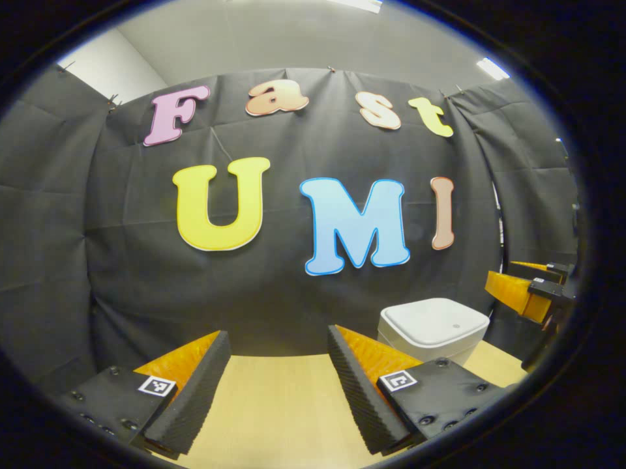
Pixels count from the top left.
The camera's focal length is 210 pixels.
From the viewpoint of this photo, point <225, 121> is 67.4 centimeters away.
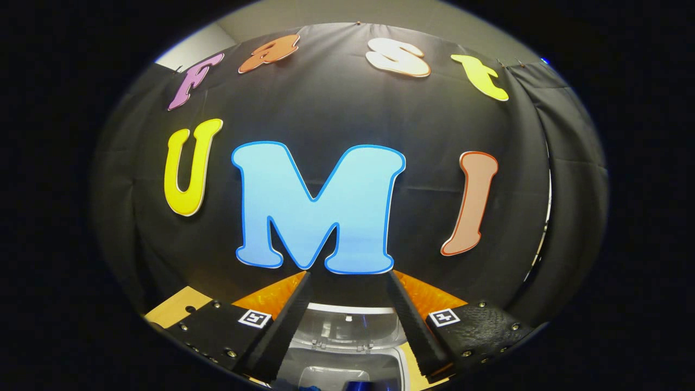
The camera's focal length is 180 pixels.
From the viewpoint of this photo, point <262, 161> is 30.0 centimeters away.
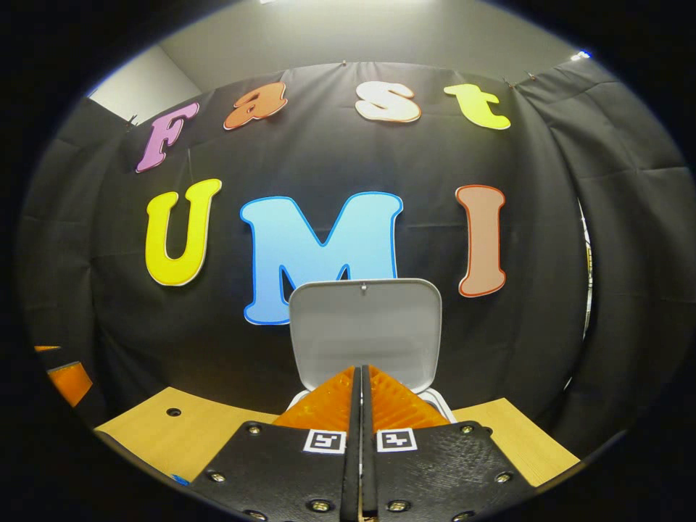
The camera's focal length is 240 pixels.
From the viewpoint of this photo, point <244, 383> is 49.1 centimeters away.
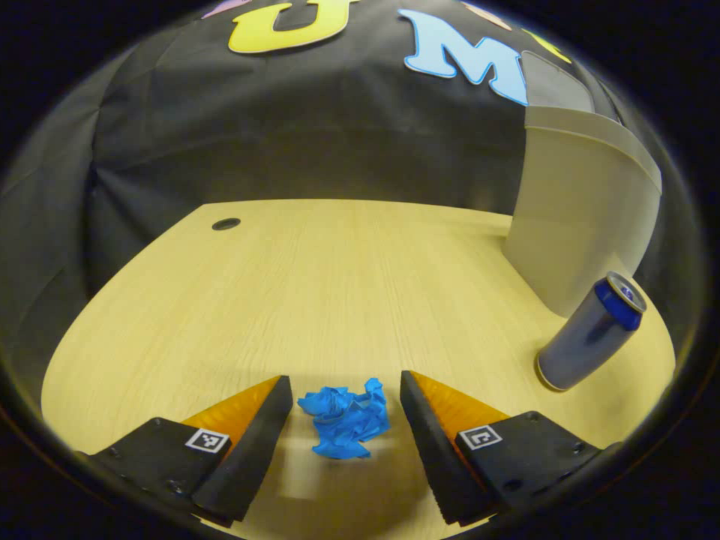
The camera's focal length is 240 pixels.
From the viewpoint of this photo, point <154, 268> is 27.6 centimeters away.
